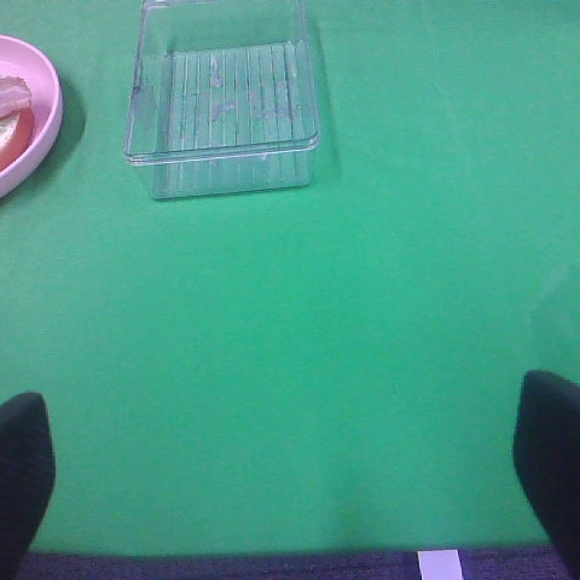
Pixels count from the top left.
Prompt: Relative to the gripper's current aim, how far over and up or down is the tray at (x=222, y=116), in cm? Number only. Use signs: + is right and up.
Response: [-3.1, +1.4]

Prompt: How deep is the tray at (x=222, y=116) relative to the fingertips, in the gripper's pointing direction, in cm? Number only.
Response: 39.4

